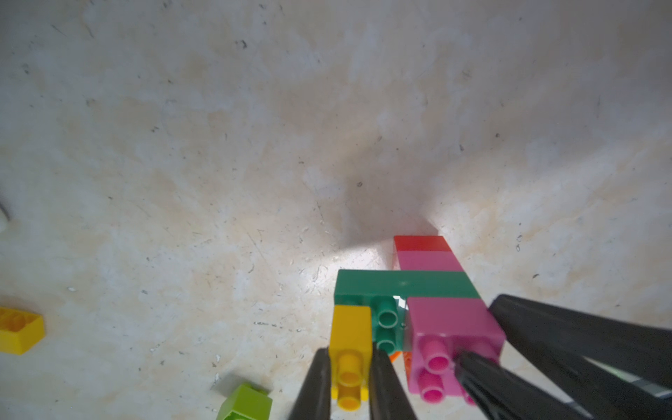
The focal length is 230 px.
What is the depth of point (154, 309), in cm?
15.9
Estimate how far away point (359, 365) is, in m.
0.08
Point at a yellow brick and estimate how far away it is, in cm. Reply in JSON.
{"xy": [351, 343], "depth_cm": 7.7}
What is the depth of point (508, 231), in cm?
15.1
